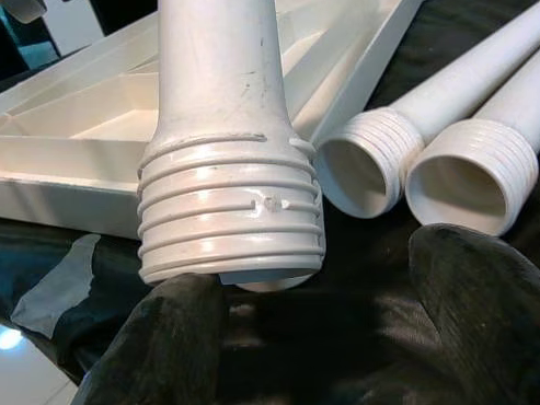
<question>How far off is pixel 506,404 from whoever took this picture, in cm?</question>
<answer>Roughly 6.3 cm.</answer>
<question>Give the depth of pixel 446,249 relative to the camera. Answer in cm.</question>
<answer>Roughly 8.7 cm.</answer>
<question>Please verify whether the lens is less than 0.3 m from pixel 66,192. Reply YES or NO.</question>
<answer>YES.</answer>
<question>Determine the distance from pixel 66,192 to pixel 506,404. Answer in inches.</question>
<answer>Roughly 8.0 in.</answer>
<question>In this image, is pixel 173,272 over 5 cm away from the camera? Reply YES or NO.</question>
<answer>YES.</answer>
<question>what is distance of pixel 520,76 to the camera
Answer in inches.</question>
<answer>Roughly 8.2 in.</answer>
